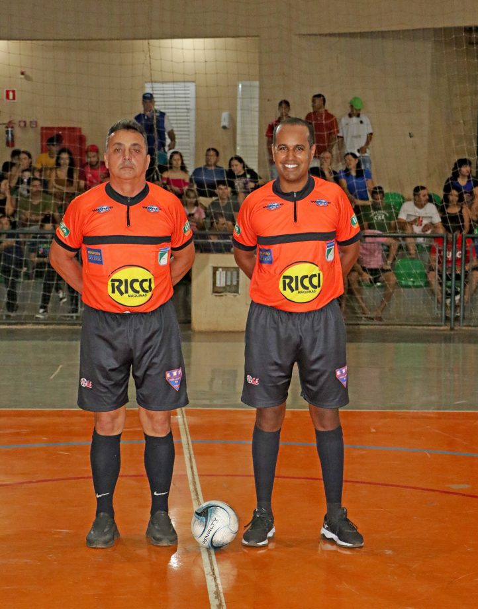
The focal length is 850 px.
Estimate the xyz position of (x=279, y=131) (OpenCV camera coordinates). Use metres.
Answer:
(0.19, -0.81, 4.00)

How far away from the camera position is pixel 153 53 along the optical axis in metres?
16.4

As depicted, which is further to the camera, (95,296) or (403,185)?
(403,185)

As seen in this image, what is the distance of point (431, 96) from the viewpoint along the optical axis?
1538cm

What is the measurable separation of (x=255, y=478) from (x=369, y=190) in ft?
27.4

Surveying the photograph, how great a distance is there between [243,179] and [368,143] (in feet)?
8.22

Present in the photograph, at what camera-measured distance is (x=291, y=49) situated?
14.7 meters

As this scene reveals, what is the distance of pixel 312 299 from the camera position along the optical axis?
3.92m

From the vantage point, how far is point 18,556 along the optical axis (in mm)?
3791

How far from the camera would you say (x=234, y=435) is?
587cm

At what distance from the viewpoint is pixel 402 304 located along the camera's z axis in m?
11.6

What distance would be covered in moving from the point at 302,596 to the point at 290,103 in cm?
1197

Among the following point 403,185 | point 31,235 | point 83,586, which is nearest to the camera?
point 83,586

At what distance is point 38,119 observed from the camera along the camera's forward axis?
16781 mm

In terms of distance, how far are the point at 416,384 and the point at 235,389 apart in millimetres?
1648

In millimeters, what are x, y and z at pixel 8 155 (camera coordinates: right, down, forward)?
(-4595, -2982, 16953)

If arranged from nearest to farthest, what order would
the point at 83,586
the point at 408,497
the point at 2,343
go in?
the point at 83,586 < the point at 408,497 < the point at 2,343

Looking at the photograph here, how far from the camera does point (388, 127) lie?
49.9ft

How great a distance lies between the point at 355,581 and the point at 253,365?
1.08 meters

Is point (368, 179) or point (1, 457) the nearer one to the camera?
point (1, 457)

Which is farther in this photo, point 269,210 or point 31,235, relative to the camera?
point 31,235

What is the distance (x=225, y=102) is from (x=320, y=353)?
43.9 ft

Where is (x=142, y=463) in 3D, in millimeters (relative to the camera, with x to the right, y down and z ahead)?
(-588, 972, 5184)
